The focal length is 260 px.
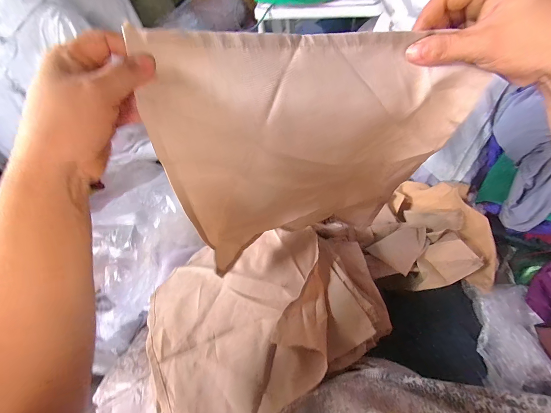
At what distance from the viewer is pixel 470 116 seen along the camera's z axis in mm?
559

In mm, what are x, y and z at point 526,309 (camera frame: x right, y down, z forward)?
(445, 182, 458)

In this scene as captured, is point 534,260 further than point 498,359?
Yes

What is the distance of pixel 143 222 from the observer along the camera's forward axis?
22.20 inches

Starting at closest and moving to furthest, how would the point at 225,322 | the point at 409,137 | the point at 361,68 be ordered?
the point at 361,68
the point at 409,137
the point at 225,322

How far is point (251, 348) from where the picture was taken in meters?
0.385

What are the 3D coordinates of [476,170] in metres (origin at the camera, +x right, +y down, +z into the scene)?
(0.442, -0.079, 0.569)

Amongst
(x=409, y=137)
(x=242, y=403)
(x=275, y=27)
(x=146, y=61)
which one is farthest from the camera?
(x=275, y=27)

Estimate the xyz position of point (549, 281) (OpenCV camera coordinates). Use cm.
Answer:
(48.1, 13.2, 45.4)

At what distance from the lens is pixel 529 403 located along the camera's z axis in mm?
223

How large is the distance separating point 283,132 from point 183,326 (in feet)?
1.128

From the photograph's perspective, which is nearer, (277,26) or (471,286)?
(471,286)

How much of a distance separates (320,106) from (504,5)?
0.495 ft

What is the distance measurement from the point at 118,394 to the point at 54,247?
39.8 centimetres

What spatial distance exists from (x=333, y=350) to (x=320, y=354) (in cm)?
6.0

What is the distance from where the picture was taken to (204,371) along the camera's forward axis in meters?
0.372

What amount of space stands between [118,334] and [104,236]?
0.218m

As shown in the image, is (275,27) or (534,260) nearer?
(534,260)

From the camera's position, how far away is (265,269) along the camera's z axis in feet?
1.482

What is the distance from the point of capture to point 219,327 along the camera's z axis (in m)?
0.407

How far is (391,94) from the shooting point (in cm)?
24.9

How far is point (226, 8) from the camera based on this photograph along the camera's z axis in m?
1.401

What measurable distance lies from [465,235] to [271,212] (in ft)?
1.411
